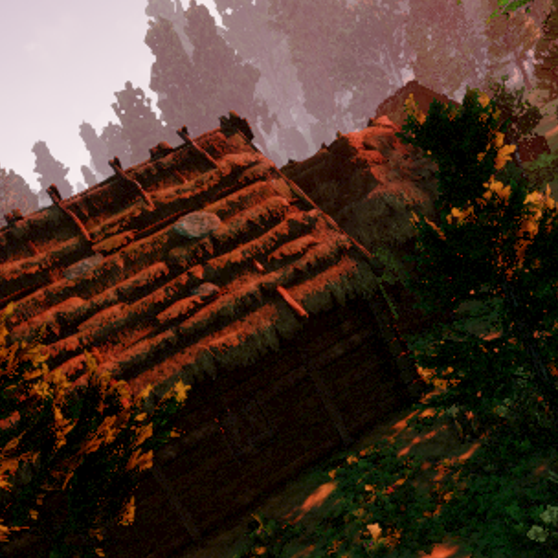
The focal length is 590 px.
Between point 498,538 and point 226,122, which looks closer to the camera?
point 498,538

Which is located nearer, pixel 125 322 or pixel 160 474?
pixel 160 474

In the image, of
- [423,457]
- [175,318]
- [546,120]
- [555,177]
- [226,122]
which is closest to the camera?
[423,457]

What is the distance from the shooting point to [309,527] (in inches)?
420

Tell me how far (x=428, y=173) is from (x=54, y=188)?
1133 cm

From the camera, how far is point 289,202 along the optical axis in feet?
48.2

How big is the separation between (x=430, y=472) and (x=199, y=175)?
9.20 meters

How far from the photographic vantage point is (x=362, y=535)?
9.75 meters

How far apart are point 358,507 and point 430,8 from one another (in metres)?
81.2

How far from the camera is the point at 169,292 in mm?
12868

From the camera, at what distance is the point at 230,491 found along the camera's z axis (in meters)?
12.3

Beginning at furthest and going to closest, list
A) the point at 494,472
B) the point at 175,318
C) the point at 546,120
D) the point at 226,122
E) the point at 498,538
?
the point at 546,120
the point at 226,122
the point at 175,318
the point at 494,472
the point at 498,538

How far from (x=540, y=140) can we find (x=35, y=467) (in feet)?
115

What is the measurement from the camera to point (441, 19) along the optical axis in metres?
80.6

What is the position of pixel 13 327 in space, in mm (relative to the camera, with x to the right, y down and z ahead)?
(-5695, 1118, 12674)

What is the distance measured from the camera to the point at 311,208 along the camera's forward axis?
47.6ft

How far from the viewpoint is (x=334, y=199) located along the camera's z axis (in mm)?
19685

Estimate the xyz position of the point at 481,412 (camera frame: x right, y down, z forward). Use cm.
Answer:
(427, 284, 1202)

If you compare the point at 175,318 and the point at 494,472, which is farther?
the point at 175,318

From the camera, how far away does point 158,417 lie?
713 centimetres

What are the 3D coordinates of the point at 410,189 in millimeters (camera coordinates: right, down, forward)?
(3946, -2534, 18137)

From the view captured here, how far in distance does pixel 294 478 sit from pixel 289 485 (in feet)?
0.87

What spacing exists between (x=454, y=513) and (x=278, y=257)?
255 inches
